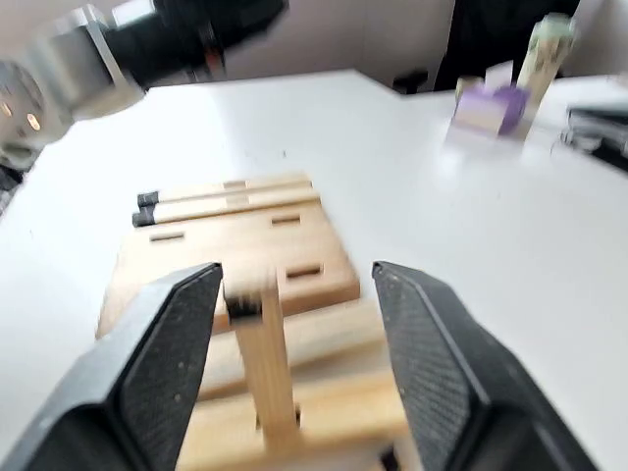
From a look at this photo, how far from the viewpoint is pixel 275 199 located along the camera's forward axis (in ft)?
1.301

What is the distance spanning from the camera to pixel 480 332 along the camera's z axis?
6.1 centimetres

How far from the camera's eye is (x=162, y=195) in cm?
41.4

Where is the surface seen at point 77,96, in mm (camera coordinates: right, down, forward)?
(-169, -116, 220)

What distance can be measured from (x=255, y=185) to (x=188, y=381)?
0.375m

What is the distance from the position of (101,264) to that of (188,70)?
23.0cm

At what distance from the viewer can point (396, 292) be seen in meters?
0.083

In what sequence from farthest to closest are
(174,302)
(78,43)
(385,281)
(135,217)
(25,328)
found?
(135,217)
(25,328)
(78,43)
(385,281)
(174,302)

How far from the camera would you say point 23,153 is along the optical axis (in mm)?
235

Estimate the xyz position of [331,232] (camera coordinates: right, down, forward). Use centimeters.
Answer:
(2.9, -2.4, 34.3)

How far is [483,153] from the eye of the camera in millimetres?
544

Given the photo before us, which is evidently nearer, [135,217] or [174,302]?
[174,302]

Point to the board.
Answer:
(235,265)

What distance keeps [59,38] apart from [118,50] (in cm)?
3.6

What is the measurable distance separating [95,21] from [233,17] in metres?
0.096

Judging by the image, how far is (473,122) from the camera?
2.013ft

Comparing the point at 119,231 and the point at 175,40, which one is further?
the point at 119,231

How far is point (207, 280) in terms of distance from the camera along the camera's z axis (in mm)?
92
